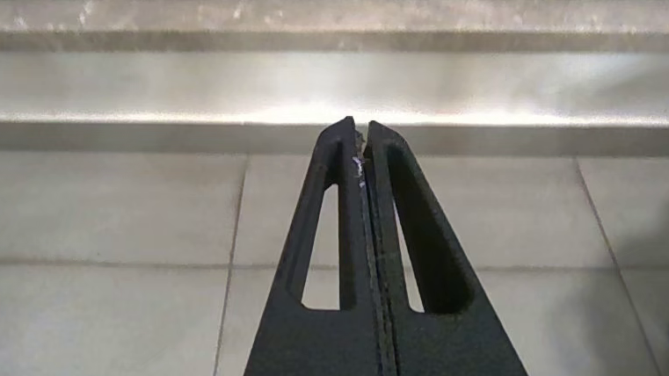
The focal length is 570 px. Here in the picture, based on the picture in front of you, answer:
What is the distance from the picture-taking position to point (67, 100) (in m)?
0.934

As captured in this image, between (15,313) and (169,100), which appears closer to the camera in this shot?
(15,313)

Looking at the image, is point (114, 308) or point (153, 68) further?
point (153, 68)

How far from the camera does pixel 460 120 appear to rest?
96.1 centimetres

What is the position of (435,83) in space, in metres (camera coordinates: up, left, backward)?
(0.168, -0.159, -0.914)

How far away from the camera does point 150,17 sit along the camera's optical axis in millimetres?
827

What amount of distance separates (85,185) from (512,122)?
725 millimetres

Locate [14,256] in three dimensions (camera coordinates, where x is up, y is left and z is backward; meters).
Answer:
(-0.106, 0.493, -0.866)

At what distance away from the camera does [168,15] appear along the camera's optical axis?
2.724 feet

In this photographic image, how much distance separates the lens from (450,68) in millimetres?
894

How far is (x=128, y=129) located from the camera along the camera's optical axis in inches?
38.28

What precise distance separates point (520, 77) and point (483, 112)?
0.083 metres

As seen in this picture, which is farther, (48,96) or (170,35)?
(48,96)

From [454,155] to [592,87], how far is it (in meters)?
0.243

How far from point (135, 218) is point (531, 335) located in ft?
2.025

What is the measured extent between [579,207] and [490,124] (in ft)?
0.637

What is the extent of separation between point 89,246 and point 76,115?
9.28 inches

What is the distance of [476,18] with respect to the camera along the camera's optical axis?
0.835 metres

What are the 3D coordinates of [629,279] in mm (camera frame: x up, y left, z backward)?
(-132, -428, -858)

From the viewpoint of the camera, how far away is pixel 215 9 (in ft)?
2.758

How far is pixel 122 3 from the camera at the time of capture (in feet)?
2.776
